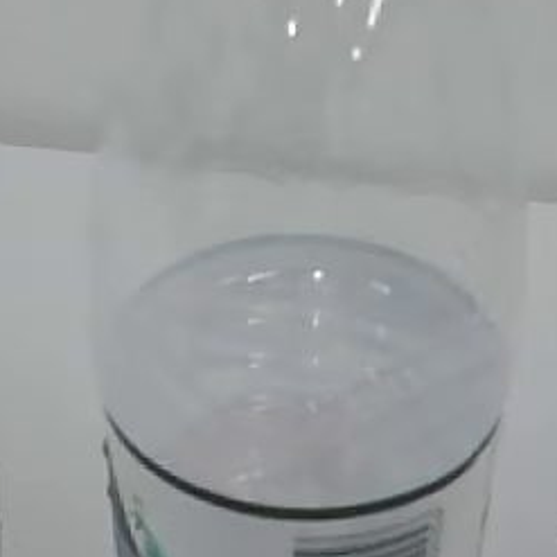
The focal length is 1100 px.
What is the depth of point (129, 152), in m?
0.483
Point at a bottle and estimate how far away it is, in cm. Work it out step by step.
Position in the image: (312, 208)
Edge pixels: (95, 241), (522, 241)
Span in pixels = 522 − 95 = 427 px
True span ≈ 16.3 cm
Depth = focal length × true span / span in pixels = 1100 × 16.3 / 427 = 42.0 cm
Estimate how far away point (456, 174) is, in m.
0.465
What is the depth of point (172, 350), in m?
0.147
